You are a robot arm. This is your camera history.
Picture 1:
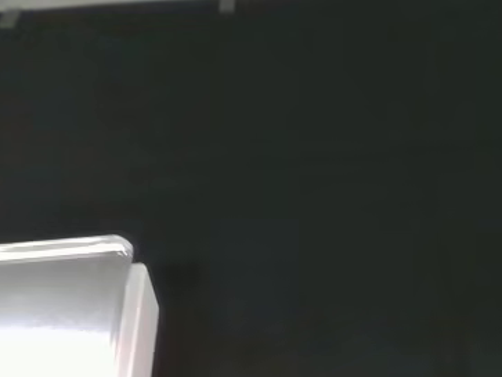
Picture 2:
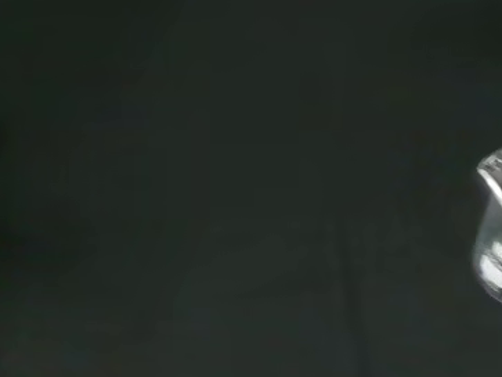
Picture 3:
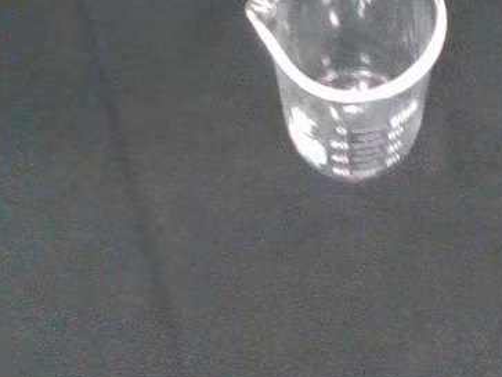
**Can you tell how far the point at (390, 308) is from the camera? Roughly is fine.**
~30 cm

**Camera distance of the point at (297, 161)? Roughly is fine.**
~32 cm

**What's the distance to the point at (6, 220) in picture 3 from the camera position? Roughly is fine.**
~32 cm

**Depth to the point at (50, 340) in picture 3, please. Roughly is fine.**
~31 cm

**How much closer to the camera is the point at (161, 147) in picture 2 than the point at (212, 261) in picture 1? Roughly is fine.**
20 cm

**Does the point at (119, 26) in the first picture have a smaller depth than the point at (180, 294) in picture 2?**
No

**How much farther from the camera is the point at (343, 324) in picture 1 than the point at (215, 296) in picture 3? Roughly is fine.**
31 cm

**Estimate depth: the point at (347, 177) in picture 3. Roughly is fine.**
~31 cm

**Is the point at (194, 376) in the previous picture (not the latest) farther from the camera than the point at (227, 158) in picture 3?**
Yes

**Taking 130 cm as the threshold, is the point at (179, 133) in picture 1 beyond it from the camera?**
No

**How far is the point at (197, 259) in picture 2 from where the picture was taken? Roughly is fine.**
~44 cm

